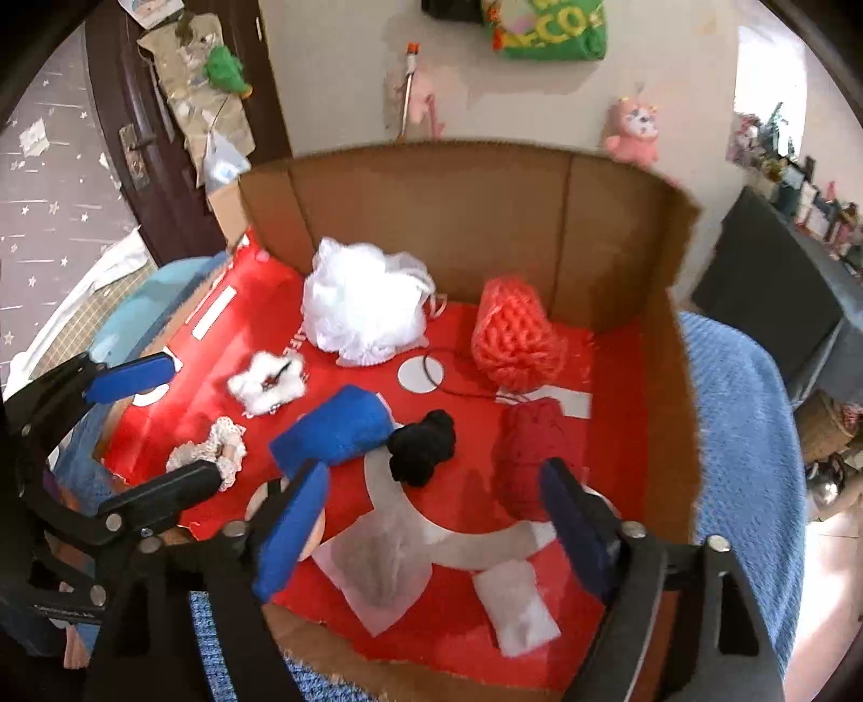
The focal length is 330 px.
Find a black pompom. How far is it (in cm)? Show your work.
Position in the image: (418, 447)
Endpoints: (390, 467), (455, 434)
Size in pixels = √((455 − 390)² + (467 − 434)²) = 73 px
Physical size ≈ 3.9 cm
Distance = focal length × physical size ÷ size in pixels = 330 × 3.9 ÷ 73 = 17.6 cm
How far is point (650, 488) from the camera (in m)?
0.135
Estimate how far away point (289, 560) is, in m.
0.074
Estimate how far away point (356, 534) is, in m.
0.161
